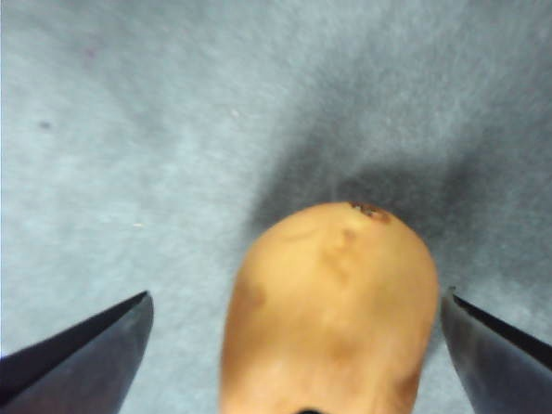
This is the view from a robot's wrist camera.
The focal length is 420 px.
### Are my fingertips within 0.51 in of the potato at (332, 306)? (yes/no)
No.

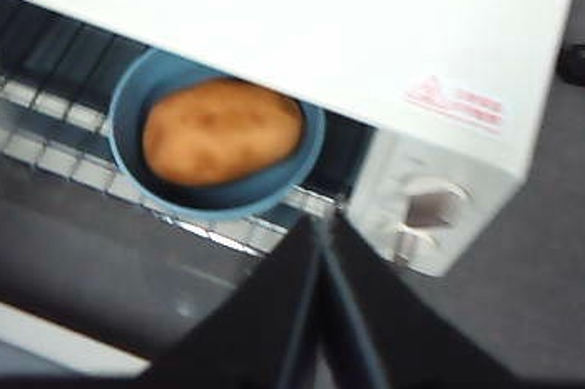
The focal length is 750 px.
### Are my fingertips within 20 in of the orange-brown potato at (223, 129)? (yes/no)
Yes.

